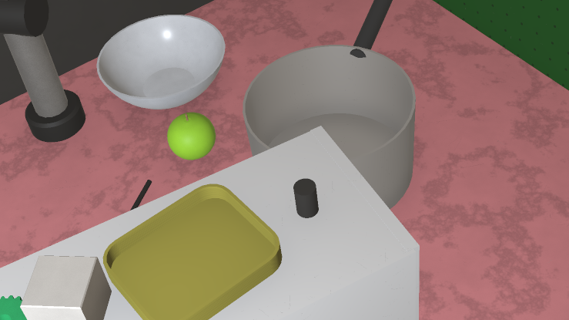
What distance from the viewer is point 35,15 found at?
1.063m

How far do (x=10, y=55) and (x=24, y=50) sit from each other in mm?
248

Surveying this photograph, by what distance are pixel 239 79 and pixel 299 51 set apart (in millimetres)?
173

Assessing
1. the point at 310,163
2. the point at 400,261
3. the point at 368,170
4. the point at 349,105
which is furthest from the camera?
the point at 349,105

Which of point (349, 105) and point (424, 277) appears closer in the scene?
point (424, 277)

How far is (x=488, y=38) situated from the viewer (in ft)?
4.076

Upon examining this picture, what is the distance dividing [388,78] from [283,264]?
40.4cm

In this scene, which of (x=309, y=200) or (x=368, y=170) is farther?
(x=368, y=170)

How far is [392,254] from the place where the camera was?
0.739m

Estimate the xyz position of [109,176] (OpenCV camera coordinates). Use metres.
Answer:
(-0.225, 0.022, 1.134)

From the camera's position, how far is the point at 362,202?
78.1cm

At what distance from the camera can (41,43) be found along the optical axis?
1.102 m

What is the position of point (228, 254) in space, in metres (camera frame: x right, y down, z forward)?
(-0.048, 0.081, 0.752)

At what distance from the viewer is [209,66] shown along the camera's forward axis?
1.238m

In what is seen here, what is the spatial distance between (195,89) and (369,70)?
0.754 feet

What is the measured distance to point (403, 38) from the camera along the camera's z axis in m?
1.262

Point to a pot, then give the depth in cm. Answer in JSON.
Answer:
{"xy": [343, 101], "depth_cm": 114.8}

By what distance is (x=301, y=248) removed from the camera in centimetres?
75.2

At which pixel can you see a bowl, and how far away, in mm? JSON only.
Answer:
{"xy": [162, 61], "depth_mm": 1272}

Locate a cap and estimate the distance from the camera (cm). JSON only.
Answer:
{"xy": [306, 198], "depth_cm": 75.5}
